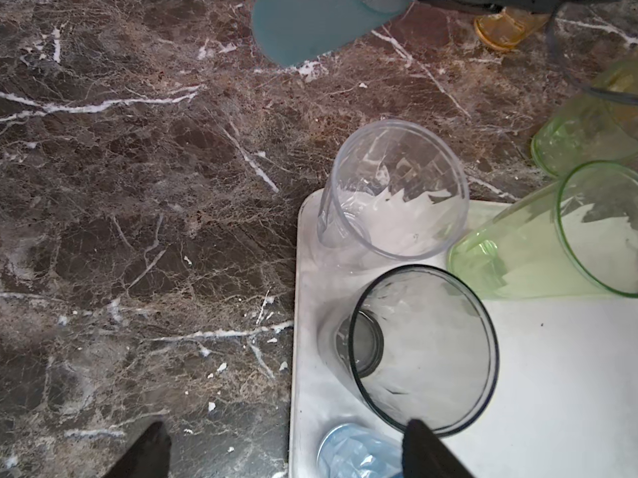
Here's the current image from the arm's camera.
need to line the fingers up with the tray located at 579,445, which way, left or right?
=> Right
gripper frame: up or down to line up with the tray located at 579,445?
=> Down
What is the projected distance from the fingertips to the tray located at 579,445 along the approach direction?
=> 141 mm
